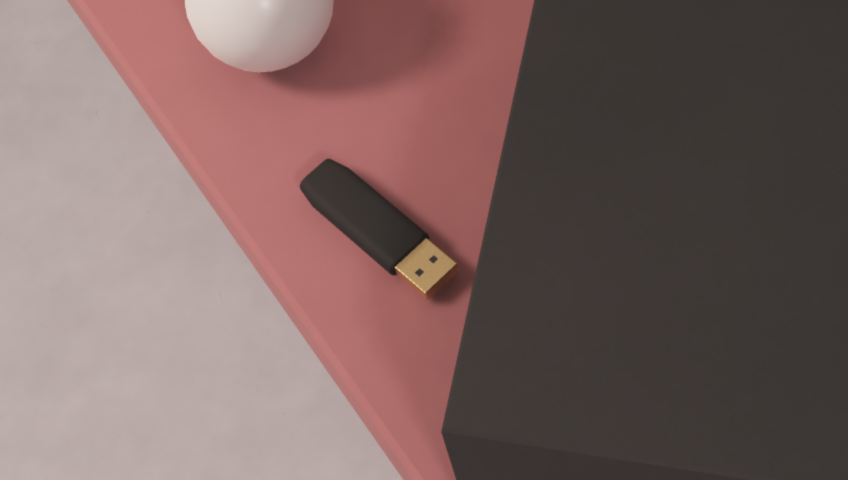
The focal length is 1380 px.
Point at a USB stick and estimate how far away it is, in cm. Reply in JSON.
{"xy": [377, 227], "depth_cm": 37.3}
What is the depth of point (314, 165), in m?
0.395
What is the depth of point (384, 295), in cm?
37.1
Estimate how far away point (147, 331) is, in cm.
110.6
